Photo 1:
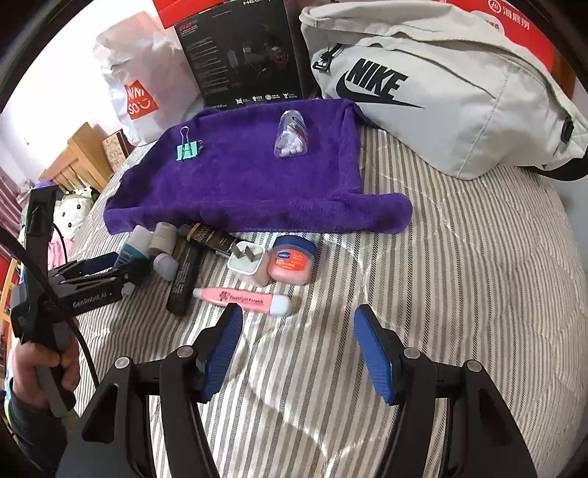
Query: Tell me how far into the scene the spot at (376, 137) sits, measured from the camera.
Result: I'd say 10.5 in.
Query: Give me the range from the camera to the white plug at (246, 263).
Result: It's roughly 6.7 in from the lens.
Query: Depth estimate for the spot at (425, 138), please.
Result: 8.0 in from the camera.
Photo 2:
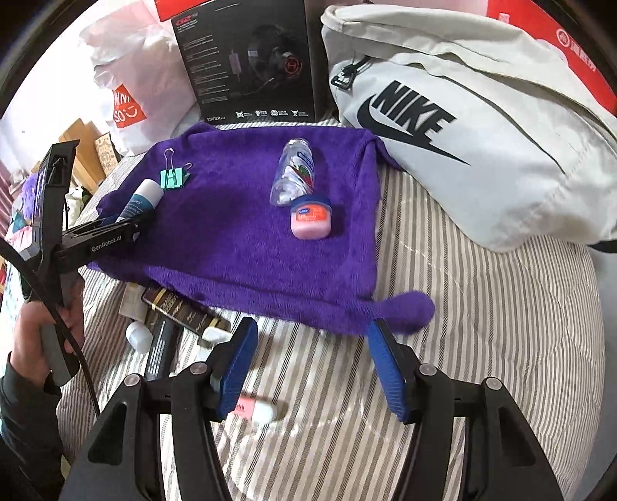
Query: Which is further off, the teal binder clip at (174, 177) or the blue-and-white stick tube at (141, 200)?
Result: That would be the teal binder clip.
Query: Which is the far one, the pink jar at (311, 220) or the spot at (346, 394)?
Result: The pink jar at (311, 220).
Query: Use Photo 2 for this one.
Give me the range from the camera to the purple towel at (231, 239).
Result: 8.3 in from the camera.
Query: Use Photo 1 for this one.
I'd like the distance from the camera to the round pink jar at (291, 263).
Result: Depth: 6.7 in.
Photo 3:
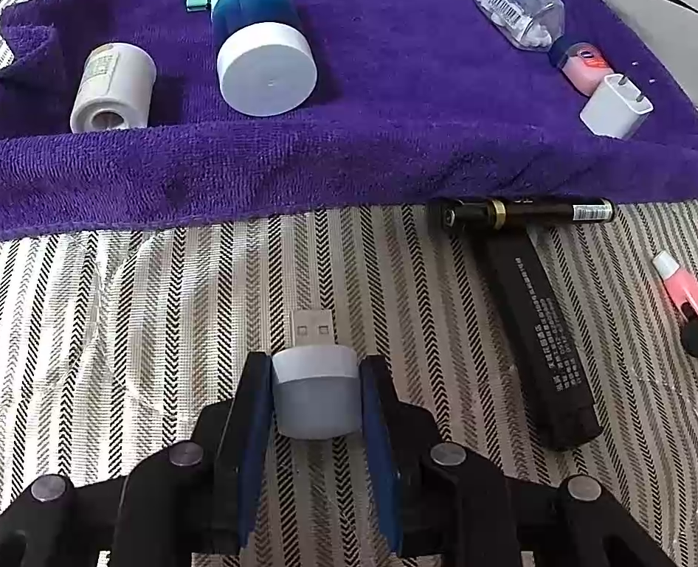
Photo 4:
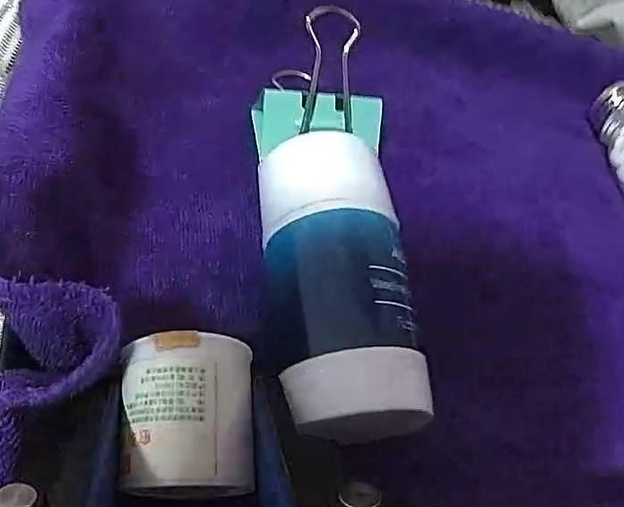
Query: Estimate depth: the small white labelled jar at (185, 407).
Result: 4.0 in, roughly.
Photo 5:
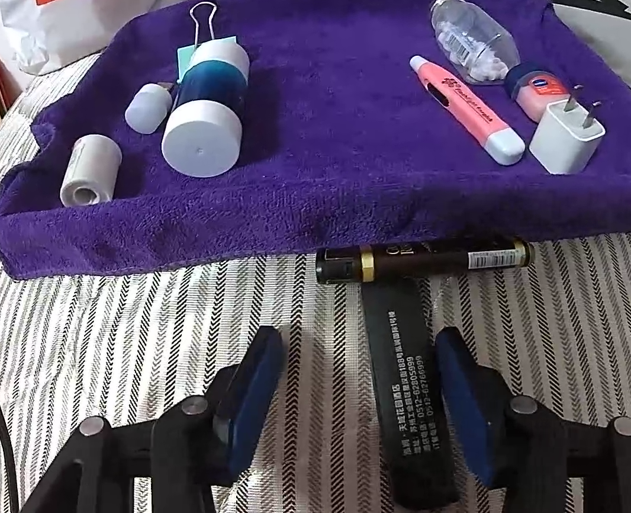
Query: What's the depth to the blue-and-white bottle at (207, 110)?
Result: Depth: 5.5 in.
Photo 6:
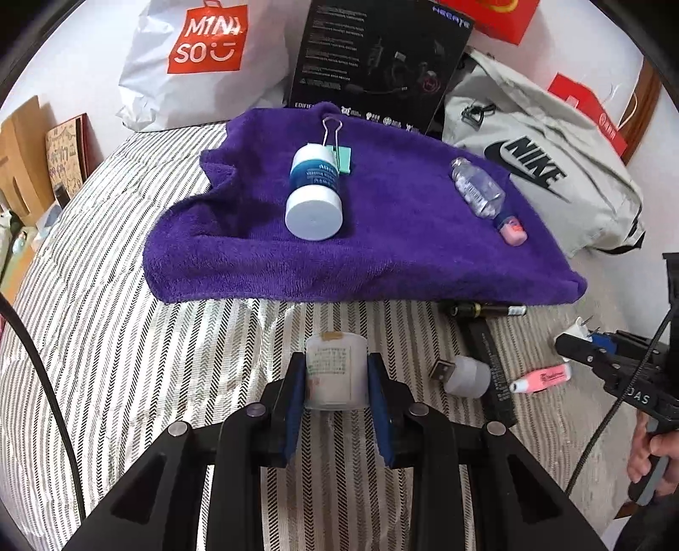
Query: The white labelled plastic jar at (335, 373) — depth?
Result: 4.0 in or so.
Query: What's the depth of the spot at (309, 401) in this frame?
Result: Estimated at 4.0 in.
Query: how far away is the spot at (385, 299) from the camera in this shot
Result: Roughly 6.2 in.
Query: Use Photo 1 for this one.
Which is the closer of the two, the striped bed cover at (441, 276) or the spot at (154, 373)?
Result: It's the spot at (154, 373).
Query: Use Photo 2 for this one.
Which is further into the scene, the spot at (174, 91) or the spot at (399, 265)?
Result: The spot at (174, 91) lies farther out.
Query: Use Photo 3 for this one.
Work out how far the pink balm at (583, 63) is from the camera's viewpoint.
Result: It's about 8.1 in away.
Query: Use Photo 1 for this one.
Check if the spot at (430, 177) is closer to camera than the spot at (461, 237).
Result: No
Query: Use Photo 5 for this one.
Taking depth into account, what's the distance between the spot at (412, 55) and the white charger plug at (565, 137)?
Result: Best guess: 4.6 in.
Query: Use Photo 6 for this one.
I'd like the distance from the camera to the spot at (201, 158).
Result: 5.4 in from the camera.
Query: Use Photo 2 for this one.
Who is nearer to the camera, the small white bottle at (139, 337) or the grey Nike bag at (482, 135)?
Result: The grey Nike bag, it seems.
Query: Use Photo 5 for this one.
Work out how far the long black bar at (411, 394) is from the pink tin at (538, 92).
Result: It comes to 6.5 in.
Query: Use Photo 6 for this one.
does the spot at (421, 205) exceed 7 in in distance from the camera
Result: Yes
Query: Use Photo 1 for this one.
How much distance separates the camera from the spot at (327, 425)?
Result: I'd say 4.8 in.
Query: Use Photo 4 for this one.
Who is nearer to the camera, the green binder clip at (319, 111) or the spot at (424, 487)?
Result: The spot at (424, 487), it seems.
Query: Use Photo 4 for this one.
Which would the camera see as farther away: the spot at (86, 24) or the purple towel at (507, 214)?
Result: It's the purple towel at (507, 214).
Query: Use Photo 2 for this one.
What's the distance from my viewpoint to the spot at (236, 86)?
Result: It's 10.9 in away.
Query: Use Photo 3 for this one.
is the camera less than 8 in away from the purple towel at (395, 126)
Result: Yes
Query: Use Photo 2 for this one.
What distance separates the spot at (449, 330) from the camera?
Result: Roughly 6.2 in from the viewpoint.
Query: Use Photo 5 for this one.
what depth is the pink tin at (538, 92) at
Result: Roughly 6.0 in from the viewpoint.
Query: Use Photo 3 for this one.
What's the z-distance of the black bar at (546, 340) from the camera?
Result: About 5.4 in.
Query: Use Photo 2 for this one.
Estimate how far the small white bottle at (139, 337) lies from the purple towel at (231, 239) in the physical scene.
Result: They're about 4.9 in apart.
